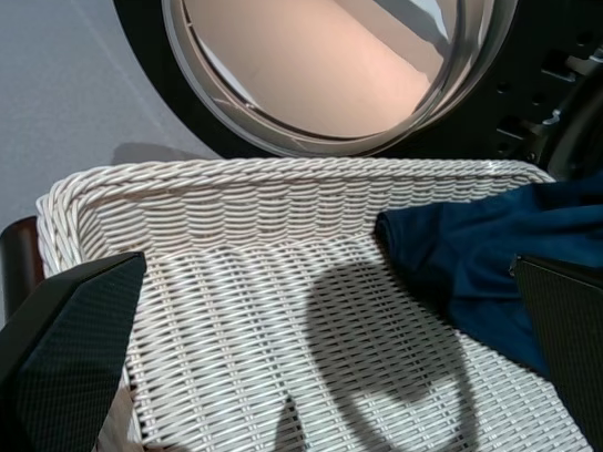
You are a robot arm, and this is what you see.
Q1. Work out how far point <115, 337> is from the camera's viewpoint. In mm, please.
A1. 90

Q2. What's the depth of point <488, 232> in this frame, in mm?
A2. 375

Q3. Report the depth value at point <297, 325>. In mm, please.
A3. 289

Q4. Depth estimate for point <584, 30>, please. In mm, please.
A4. 336

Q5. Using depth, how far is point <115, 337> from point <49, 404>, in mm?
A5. 24

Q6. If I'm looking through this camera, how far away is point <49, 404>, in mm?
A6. 66

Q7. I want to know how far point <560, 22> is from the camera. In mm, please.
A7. 334

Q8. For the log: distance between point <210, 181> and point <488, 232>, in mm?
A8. 243

